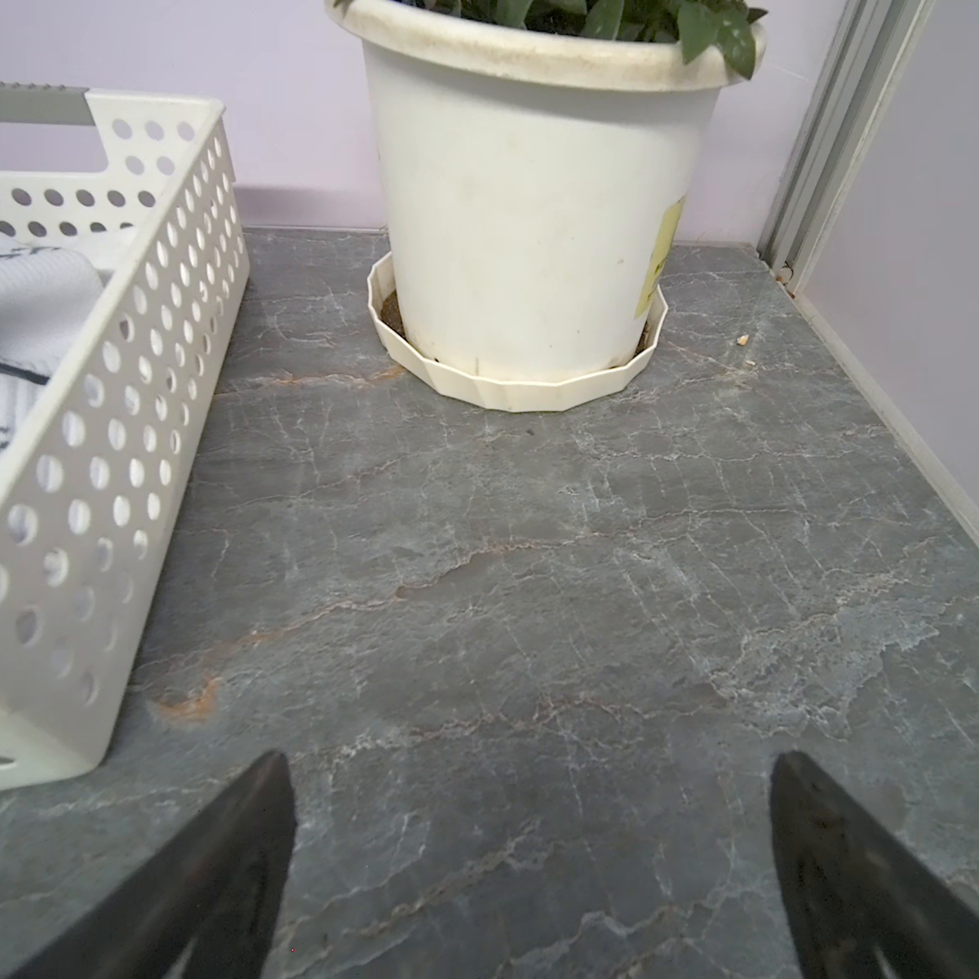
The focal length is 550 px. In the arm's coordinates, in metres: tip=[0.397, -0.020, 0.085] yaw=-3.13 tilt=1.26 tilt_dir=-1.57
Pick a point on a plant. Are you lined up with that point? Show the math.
Plant: at (538, 193)
Where the gripper would land if it went straight down: (513, 889)
Error right in the image ≈ 0.000 m
Error up in the image ≈ 0.176 m
Image right, in the arm's axes = (cos(yaw), sin(yaw)) = (cos(-3.13), sin(-3.13)) = (-1.000, -0.012)
Image up, in the arm's axes = (-sin(yaw), cos(yaw)) = (0.012, -1.000)
Move = error right · image right + error up · image up = 0.000 · (-1.000, -0.012) + 0.176 · (0.012, -1.000) = (0.002, -0.176) m
New position = tip + move = (0.397, -0.020) + (0.002, -0.176) = (0.399, -0.196) m
Distance to move = √(0.002² + (-0.176)²) = 0.176 m
Lined up (within 0.02 m)? 0.176 ≥ 0.02, so no
